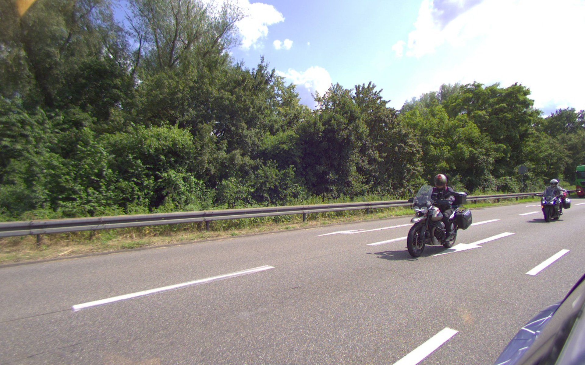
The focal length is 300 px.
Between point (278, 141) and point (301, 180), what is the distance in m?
2.39

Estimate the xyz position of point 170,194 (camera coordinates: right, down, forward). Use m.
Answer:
(-4.58, 0.58, 11.74)

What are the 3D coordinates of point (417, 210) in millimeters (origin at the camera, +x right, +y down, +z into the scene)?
(2788, 644, 6515)

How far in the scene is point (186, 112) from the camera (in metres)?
16.4

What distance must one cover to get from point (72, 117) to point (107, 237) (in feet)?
45.6

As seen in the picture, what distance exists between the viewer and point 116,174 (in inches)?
455

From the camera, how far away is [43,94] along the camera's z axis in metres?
19.8

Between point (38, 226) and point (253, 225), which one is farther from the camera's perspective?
point (253, 225)

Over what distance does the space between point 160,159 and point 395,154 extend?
16.7 metres

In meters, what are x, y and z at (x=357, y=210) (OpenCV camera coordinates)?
(3.38, 1.47, 14.94)

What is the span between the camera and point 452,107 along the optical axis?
37.1 meters

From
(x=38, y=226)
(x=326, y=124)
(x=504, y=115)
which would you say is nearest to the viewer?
(x=38, y=226)

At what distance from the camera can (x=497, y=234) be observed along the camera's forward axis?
8.78 metres

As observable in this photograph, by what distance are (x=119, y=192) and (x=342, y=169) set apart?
11700 mm

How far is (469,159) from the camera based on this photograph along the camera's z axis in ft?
101

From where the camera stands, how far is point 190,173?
13.5 meters

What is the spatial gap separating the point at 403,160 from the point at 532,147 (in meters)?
26.7

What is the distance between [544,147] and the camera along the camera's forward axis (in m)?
41.1

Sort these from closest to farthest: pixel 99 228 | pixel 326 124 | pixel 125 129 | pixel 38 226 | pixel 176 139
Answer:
pixel 38 226
pixel 99 228
pixel 176 139
pixel 125 129
pixel 326 124

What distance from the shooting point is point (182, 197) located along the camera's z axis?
12.3 meters

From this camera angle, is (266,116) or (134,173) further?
(266,116)

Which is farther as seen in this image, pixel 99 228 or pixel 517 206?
pixel 517 206

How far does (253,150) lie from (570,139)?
58409 millimetres
